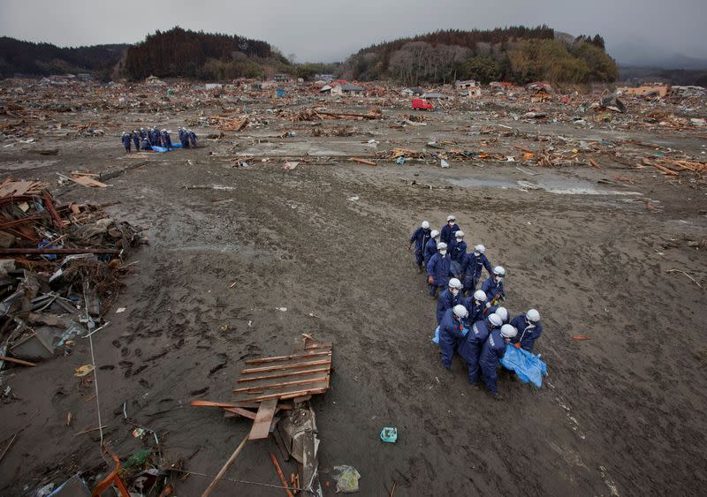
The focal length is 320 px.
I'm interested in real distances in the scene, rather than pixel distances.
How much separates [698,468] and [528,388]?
6.28ft

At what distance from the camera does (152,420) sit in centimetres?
429

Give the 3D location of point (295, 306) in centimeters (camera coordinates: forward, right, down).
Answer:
(655, -118, 119)

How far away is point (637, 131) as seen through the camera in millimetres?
26469

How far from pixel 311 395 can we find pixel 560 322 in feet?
16.4

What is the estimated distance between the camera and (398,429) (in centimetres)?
428

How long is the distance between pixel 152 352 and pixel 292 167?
11807 mm

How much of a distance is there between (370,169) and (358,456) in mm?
13404

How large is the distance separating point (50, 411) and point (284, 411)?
3153mm

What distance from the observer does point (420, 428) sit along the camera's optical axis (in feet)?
14.1

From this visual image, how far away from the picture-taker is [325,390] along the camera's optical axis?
4.56 meters

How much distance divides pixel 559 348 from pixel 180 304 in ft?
23.7

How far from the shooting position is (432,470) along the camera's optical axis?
3.84 m

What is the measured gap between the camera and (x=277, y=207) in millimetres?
11320

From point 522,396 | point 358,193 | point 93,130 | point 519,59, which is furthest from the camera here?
point 519,59

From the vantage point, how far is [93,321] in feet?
19.2

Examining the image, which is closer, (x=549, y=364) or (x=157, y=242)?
(x=549, y=364)

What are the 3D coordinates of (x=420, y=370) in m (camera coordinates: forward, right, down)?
(5.18, 1.08, 1.97)

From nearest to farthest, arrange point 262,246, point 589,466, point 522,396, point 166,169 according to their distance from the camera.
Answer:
1. point 589,466
2. point 522,396
3. point 262,246
4. point 166,169

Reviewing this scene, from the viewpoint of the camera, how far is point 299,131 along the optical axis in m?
24.9

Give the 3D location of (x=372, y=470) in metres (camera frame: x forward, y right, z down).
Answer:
(3.84, 0.23, 2.66)

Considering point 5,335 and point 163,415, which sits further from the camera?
point 5,335
